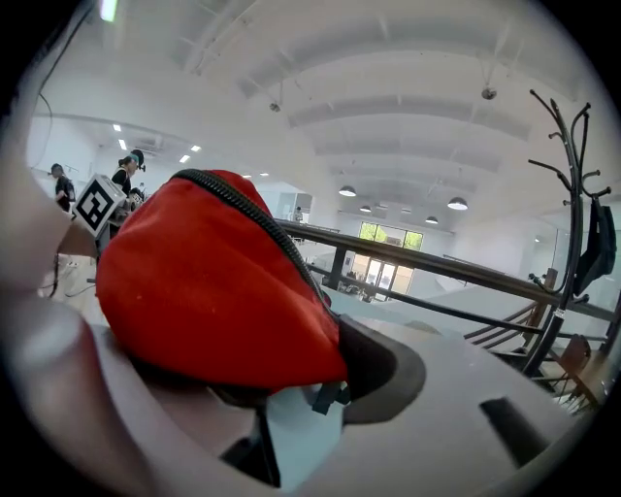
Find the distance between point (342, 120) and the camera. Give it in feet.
~9.9 feet
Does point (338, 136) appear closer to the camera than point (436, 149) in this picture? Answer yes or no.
No
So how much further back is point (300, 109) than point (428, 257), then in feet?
~7.4 feet
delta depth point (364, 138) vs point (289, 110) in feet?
~1.7 feet
